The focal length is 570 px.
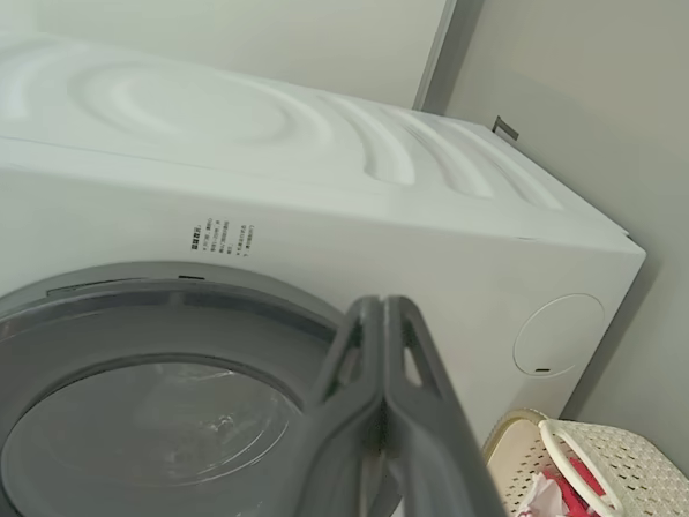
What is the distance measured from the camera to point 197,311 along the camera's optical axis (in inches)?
16.49

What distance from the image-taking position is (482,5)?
96.0cm

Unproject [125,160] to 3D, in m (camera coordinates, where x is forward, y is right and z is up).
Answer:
(0.422, -0.160, 0.071)

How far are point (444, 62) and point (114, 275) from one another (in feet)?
2.463

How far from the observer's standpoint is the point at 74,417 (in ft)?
1.652

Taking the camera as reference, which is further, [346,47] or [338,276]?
[346,47]

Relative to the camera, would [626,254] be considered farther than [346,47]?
No

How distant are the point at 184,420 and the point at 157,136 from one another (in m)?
0.266

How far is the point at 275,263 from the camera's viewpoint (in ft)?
1.517

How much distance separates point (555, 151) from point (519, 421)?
0.458 metres

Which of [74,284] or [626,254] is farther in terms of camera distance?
[626,254]

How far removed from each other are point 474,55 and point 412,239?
25.63 inches

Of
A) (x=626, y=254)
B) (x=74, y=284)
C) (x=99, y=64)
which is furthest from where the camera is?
(x=99, y=64)

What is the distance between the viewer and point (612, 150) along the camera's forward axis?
2.379 ft

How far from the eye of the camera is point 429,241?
0.471 meters

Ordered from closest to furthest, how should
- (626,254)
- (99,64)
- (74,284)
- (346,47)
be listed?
(74,284), (626,254), (99,64), (346,47)

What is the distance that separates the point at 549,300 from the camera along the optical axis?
0.517 m

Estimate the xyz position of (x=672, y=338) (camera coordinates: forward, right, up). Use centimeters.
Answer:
(56.0, 33.4, -8.0)

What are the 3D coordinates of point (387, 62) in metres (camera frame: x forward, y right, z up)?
(0.981, 0.072, 0.331)

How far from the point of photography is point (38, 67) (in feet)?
1.849

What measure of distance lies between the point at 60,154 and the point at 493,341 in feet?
1.286

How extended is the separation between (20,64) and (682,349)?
2.301 feet

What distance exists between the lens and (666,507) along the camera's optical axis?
451 mm
